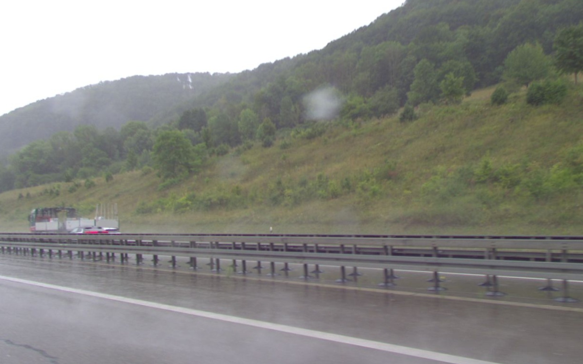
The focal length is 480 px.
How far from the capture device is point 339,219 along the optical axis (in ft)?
135

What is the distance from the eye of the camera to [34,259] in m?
25.4

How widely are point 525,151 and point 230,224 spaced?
29232mm

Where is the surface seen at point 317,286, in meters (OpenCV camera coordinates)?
(0.65, 2.53, 11.77)

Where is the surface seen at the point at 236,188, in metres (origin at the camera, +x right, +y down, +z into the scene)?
(-6.94, 0.80, 60.48)

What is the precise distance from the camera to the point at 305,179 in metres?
53.5

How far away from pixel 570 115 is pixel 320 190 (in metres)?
25.3

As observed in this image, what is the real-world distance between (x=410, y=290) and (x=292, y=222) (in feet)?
112

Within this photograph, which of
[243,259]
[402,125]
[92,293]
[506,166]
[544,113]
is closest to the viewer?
[92,293]

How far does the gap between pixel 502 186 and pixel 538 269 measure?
3034 centimetres

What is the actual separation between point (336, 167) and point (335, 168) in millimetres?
546

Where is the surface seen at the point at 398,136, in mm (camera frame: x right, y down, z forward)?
(13390, -5521, 59968)

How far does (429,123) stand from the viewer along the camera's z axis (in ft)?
199

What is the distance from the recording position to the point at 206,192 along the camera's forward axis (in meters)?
69.2

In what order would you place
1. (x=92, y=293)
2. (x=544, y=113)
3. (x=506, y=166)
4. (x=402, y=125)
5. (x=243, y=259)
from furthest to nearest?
(x=402, y=125) → (x=544, y=113) → (x=506, y=166) → (x=243, y=259) → (x=92, y=293)

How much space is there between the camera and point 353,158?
58401 millimetres

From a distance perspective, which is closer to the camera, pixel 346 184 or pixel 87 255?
pixel 87 255

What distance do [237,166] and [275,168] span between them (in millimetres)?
12338

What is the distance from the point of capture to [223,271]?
15925mm

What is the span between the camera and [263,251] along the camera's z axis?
1398cm

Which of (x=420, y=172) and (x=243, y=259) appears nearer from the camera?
(x=243, y=259)

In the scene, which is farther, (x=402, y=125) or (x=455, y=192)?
(x=402, y=125)

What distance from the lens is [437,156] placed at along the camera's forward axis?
4890 cm
